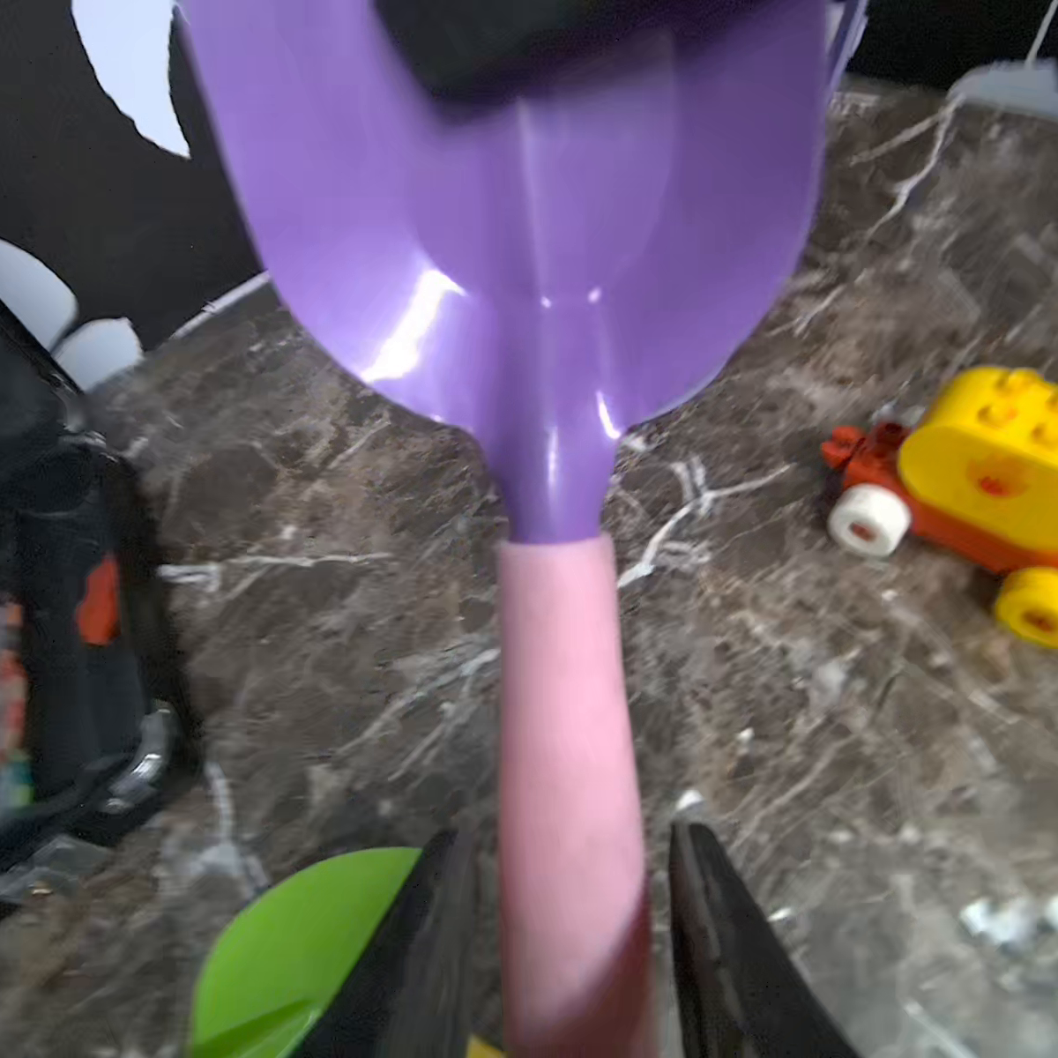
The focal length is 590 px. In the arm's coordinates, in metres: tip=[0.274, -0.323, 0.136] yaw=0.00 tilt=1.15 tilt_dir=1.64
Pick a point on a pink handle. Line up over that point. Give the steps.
Pink handle: pixel (568, 733)
Where the gripper would land: (571, 848)
Gap right in the image ≈ 0.004 m
Gap up in the image ≈ 0.007 m
Image right, in the arm's axes = (cos(yaw), sin(yaw)) = (cos(0.00), sin(0.00)) = (1.000, 0.000)
Image up, in the arm's axes = (-sin(yaw), cos(yaw)) = (0.000, 1.000)
Move = gap right × image right + gap up × image up = 0.004 × (1.000, 0.000) + 0.007 × (0.000, 1.000) = (0.004, 0.007) m
New position = tip + move = (0.274, -0.323) + (0.004, 0.007) = (0.278, -0.316) m
Length of the move = √(0.004² + 0.007²) = 0.008 m
Lined up before moving (within 0.02 m)? 0.008 < 0.02, so yes
